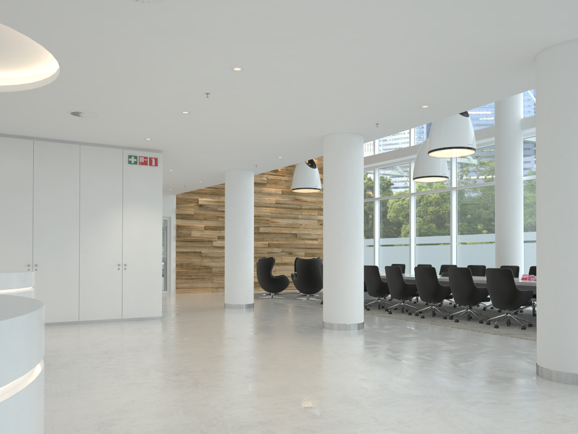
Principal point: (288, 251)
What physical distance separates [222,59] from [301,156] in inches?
190

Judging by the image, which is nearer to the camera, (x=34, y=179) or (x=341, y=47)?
(x=341, y=47)

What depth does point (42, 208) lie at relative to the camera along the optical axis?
27.0 feet

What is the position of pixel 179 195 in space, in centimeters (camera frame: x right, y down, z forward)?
(-343, -175, 1572)

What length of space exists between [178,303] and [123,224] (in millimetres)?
3864

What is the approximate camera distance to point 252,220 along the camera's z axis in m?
11.3

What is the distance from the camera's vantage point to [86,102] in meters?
6.34

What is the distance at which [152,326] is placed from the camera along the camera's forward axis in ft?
27.1

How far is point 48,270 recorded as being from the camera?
27.2 ft

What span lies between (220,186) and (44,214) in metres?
8.48

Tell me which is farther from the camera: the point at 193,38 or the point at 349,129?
the point at 349,129

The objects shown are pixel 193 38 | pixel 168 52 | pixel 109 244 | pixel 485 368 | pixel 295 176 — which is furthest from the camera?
pixel 295 176

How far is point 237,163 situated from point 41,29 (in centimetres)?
624

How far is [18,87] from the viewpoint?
5.93 meters

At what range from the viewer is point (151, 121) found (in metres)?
7.27

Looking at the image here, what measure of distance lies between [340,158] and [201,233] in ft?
29.5

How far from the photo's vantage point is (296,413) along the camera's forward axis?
3.65 metres

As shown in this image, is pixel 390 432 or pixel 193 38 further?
pixel 193 38

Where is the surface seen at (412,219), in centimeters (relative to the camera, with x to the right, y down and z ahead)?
(394, -103, 1597)

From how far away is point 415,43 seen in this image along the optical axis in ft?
15.1

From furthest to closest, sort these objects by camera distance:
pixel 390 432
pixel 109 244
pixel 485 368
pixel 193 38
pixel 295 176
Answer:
pixel 295 176, pixel 109 244, pixel 485 368, pixel 193 38, pixel 390 432

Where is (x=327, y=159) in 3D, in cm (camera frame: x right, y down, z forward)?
(61, -148, 801)

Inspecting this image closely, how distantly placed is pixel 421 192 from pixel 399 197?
1.02 meters
